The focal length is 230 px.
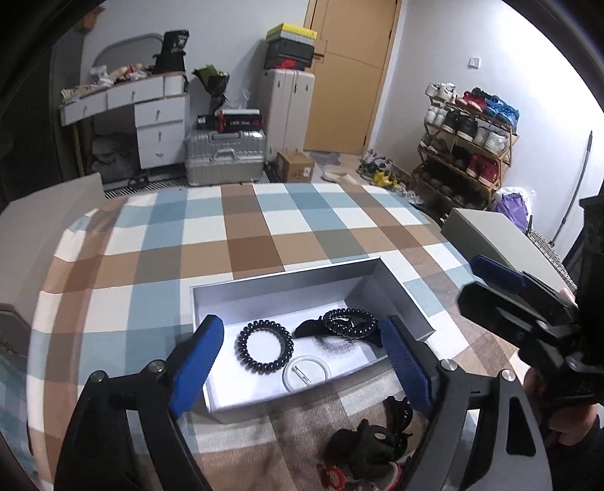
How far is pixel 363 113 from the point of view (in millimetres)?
1944

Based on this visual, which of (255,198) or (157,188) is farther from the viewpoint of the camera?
(157,188)

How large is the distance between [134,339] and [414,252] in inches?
16.01

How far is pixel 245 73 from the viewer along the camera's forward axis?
1368mm

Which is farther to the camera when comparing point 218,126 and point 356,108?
point 356,108

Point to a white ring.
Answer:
[307, 374]

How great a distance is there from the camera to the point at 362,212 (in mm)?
423

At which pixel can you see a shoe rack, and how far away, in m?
(464, 151), 1.118 m

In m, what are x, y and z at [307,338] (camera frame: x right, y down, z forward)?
(0.005, 0.078, 0.215)

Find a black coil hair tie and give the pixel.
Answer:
(265, 346)

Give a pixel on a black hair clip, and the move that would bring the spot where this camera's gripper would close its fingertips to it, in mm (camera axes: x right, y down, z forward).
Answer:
(308, 328), offset (6, 32, 84)

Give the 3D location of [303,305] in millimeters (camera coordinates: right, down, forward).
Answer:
(1, 48, 232)

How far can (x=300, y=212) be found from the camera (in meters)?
0.385

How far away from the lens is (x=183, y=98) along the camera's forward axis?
1.030 metres

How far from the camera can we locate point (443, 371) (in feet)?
0.212

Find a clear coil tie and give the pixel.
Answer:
(336,346)

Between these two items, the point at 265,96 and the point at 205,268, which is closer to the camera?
the point at 205,268

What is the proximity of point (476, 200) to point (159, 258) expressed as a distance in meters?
1.622

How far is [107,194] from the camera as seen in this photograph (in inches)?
43.91

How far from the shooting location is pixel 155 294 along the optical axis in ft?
0.721

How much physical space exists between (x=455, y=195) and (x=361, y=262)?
1443mm

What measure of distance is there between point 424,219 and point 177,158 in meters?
1.489

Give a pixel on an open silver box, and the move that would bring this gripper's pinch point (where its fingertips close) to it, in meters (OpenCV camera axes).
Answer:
[287,276], offset (-0.012, -0.020, 0.065)
